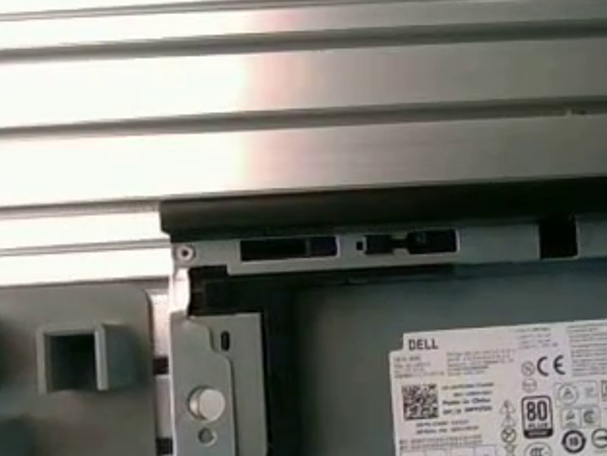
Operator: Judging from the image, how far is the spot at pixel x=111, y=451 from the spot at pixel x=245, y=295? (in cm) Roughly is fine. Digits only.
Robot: 19
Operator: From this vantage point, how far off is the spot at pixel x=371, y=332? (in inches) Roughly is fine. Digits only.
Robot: 9
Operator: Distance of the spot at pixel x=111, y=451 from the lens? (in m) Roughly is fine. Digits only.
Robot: 0.37
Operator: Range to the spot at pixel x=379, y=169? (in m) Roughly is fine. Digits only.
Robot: 0.39
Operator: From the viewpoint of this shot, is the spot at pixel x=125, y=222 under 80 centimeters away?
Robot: Yes.
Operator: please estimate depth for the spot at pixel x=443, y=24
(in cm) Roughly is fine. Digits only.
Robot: 40
